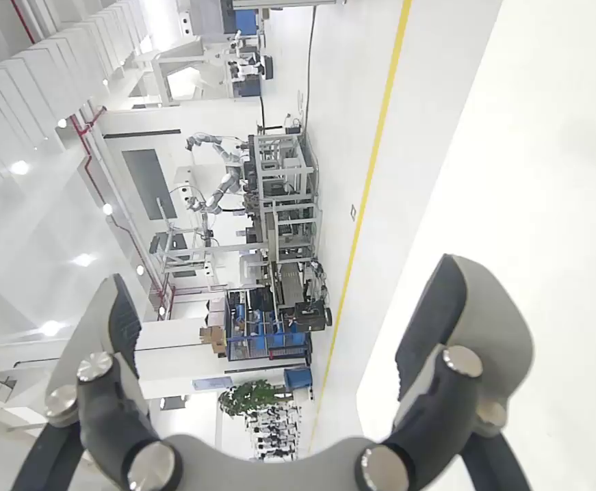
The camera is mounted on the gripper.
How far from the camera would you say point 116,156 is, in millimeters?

That's 6074 mm.

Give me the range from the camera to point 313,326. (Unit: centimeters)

Roughly 431.5 cm.

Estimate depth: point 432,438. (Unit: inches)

I'd say 2.6 in.

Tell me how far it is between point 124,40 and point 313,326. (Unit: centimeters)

Straight line: 607.0 cm.

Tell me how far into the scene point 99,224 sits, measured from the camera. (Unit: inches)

It's about 226.5 in away.

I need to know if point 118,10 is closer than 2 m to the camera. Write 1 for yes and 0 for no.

0

